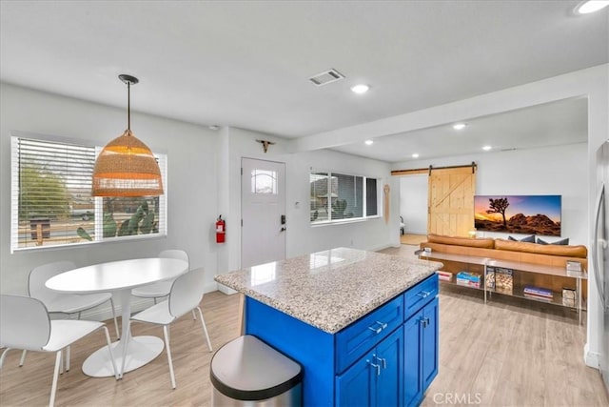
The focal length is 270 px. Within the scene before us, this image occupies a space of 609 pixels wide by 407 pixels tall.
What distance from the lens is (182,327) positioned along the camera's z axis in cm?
295

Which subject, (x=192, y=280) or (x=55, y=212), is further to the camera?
(x=55, y=212)

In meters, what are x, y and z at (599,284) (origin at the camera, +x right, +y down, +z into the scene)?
(1.97, 0.54, 1.81)

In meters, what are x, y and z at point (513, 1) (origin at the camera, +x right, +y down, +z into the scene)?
(1.16, -1.12, 1.50)

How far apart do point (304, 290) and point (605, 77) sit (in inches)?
115

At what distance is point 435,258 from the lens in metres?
4.11

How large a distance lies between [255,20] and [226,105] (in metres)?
1.55

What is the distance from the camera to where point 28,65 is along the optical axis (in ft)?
7.19

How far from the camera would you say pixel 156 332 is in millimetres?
2848

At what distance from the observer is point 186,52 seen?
202 cm

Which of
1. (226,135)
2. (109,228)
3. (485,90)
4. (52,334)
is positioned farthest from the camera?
(226,135)

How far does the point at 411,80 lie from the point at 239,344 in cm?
251

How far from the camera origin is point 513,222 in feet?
19.2

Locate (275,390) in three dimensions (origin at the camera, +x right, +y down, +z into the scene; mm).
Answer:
(-118, 759, 1106)

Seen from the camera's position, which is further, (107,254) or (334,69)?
(107,254)

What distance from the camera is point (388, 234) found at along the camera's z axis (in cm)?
769

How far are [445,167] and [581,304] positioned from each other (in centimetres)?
422

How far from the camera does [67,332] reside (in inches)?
76.4

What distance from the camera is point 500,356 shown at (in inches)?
94.6

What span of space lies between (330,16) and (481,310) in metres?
3.60

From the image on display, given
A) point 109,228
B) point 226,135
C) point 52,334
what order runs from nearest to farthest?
1. point 52,334
2. point 109,228
3. point 226,135

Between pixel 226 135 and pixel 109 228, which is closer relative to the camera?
pixel 109 228

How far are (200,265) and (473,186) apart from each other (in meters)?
6.12
